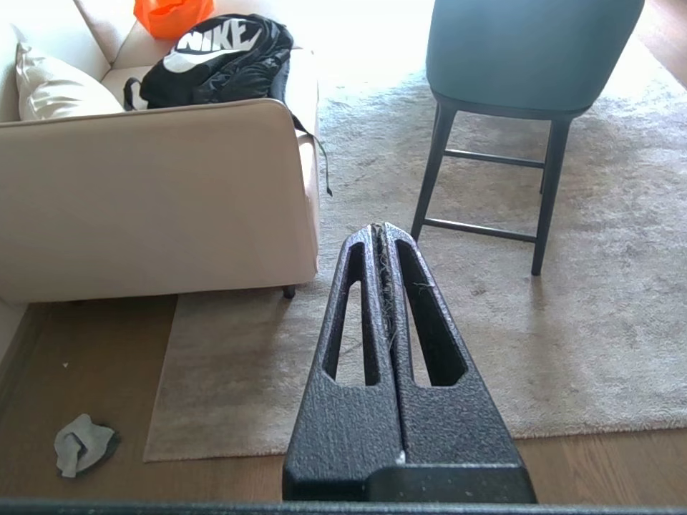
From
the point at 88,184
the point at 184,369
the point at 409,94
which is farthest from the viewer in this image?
the point at 409,94

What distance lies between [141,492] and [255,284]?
0.542 metres

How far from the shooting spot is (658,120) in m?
1.779

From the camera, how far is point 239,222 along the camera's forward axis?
1.023 metres

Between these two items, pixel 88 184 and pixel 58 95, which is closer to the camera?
pixel 88 184

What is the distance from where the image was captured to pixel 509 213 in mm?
1513

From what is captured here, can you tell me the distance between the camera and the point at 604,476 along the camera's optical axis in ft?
3.302

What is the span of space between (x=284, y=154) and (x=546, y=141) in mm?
1245

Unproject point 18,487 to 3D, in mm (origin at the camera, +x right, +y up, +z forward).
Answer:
(-757, -536, 1057)

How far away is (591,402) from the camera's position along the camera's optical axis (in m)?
1.105

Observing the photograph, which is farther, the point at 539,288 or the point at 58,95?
the point at 539,288

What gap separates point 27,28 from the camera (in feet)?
3.717

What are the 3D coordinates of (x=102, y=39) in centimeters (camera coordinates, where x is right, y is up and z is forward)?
(-74.9, 67.7, 142.0)

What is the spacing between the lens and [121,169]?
89.1 centimetres

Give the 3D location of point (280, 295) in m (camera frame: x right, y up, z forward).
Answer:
(-0.188, -0.113, 1.354)

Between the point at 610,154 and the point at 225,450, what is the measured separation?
1.610 m

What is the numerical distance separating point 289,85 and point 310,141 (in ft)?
0.828

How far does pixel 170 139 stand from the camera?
84.6 cm

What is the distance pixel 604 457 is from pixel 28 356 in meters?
1.503

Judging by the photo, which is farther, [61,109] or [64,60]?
[64,60]

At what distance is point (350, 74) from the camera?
2145 mm

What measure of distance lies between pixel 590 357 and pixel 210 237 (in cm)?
99.4

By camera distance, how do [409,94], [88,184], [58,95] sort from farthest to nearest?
[409,94] > [58,95] > [88,184]
